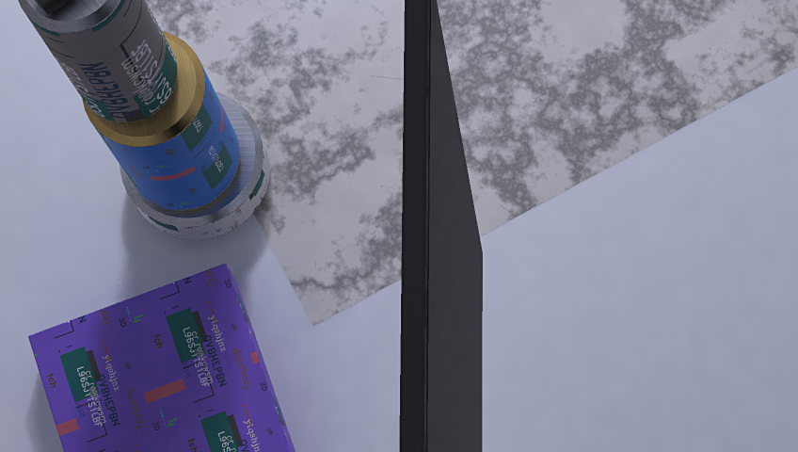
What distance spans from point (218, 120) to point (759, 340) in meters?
0.332

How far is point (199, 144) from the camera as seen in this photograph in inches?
44.61

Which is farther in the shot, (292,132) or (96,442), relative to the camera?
(292,132)

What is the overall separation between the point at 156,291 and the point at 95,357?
5.1cm

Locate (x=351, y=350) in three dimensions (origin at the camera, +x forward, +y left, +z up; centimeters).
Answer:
(121.8, 2.8, -7.2)

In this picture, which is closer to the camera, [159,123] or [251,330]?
[159,123]

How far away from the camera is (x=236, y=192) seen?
1214 mm

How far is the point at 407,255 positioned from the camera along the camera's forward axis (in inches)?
27.33

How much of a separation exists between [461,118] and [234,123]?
13.6cm

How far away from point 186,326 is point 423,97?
510 mm

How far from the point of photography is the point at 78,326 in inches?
47.17

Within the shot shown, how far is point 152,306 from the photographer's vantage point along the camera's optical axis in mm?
1198

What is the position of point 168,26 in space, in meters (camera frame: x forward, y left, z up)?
(1.286, 0.141, 0.122)

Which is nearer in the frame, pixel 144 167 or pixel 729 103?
pixel 144 167

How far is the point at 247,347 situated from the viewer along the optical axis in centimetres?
118.6

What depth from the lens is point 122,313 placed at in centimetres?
119.8

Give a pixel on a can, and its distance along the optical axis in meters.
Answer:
(177, 140), 1.108 meters

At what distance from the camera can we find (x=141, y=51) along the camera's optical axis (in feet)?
3.388
